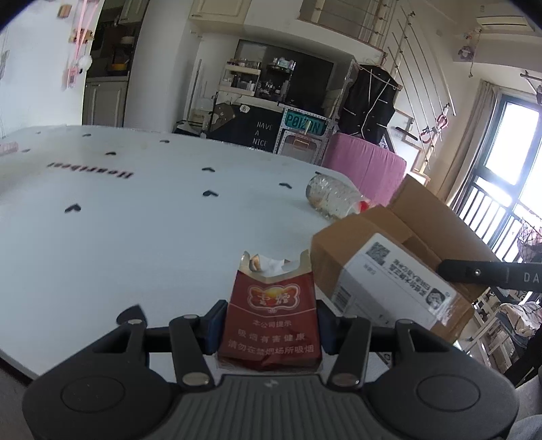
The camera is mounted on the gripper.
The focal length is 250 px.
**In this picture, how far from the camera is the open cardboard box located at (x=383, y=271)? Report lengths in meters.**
Its depth is about 0.158 m.

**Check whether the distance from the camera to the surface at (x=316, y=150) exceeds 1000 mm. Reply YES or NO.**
YES

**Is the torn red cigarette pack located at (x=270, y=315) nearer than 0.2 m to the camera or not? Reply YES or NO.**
YES

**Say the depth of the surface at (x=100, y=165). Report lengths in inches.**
The camera is 15.2 in from the surface at (x=100, y=165).

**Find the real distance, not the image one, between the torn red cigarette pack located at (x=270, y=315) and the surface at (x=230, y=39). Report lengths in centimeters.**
Just about 271.8 cm.

